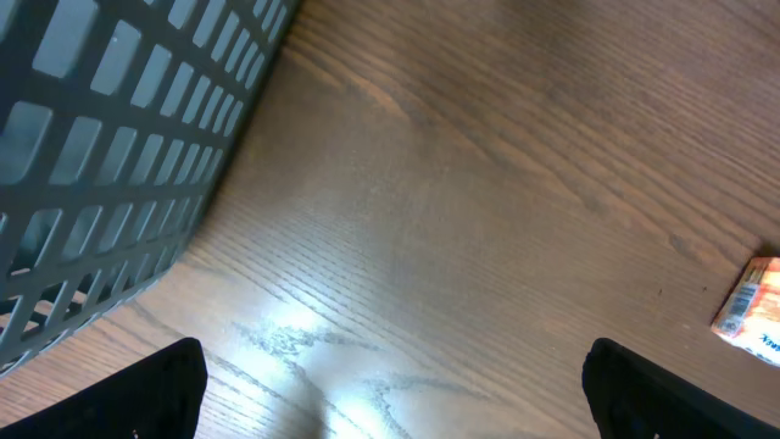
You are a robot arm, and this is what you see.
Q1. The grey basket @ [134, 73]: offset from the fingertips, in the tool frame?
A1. Left: 99 mm, then up: 56 mm, then forward: 89 mm

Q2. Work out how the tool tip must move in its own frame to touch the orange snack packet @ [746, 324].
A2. Right: 280 mm, then down: 138 mm, then forward: 171 mm

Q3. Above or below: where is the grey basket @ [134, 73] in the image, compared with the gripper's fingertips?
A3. Above

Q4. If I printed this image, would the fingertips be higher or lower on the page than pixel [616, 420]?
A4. Higher

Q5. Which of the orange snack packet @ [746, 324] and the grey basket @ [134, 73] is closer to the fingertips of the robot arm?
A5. The grey basket

